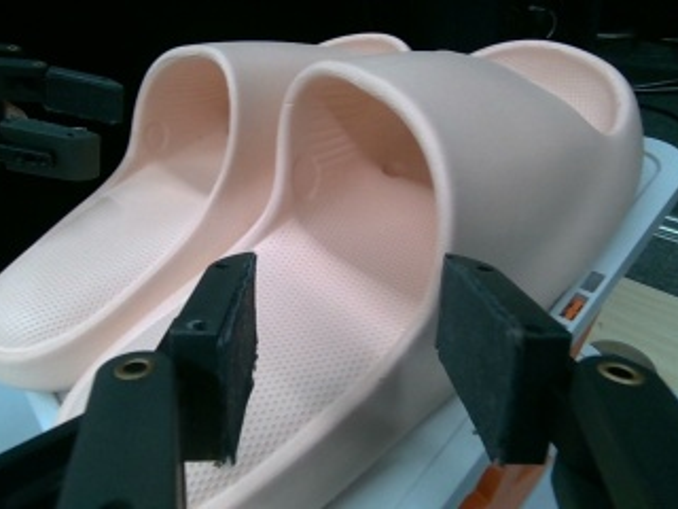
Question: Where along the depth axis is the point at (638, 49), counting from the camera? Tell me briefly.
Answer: Roughly 71.6 inches.

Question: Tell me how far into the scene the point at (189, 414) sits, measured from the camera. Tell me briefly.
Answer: Looks like 2.8 inches.

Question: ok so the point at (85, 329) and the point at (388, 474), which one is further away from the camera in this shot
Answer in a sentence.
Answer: The point at (85, 329) is the farther one.

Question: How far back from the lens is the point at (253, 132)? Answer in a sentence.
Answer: I'd say 7.2 inches.

